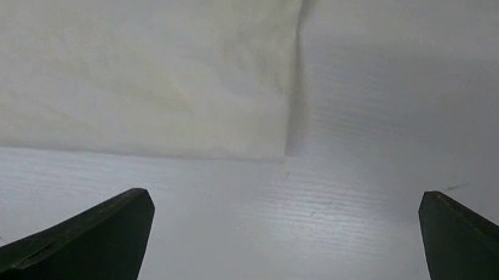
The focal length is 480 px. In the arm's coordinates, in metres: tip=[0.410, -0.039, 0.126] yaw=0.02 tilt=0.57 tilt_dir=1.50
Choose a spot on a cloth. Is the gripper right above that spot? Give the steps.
Cloth: pixel (104, 0)
Where the gripper would land: (280, 113)
Gap right in the image ≈ -0.086 m
Gap up in the image ≈ 0.058 m
Image right, in the arm's axes = (cos(yaw), sin(yaw)) = (cos(0.02), sin(0.02)) = (1.000, 0.020)
Image up, in the arm's axes = (-sin(yaw), cos(yaw)) = (-0.020, 1.000)
Move = gap right × image right + gap up × image up = -0.086 × (1.000, 0.020) + 0.058 × (-0.020, 1.000) = (-0.087, 0.056) m
Target = tip + move = (0.410, -0.039) + (-0.087, 0.056) = (0.323, 0.017) m
Length of the move = √((-0.087)² + 0.056²) = 0.103 m
Lined up (within 0.02 m)? 0.103 ≥ 0.02, so no
